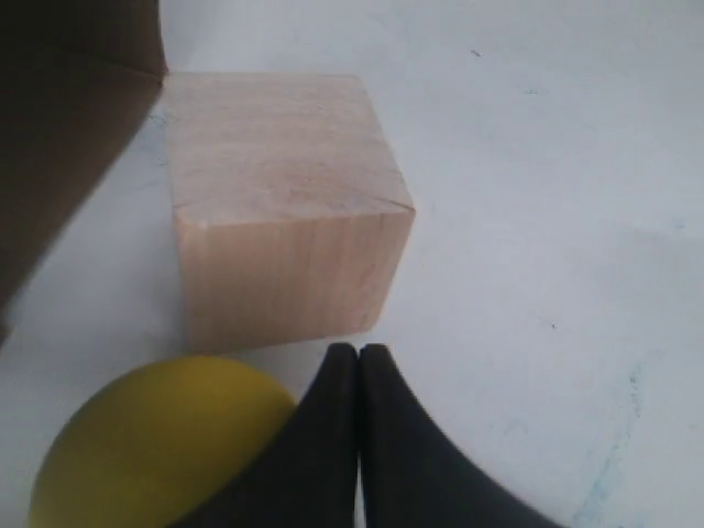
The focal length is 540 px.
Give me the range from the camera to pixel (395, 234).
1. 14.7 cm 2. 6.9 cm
1. 14.7 cm
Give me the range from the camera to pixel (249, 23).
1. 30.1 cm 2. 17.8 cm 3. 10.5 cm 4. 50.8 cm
1. 30.1 cm
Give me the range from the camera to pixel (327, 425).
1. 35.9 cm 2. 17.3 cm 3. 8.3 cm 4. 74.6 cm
3. 8.3 cm
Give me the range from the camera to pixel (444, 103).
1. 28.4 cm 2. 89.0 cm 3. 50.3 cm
1. 28.4 cm
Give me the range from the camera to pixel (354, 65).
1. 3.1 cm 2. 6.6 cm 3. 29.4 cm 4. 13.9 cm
3. 29.4 cm
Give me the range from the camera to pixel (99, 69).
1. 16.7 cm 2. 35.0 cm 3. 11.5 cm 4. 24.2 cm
4. 24.2 cm
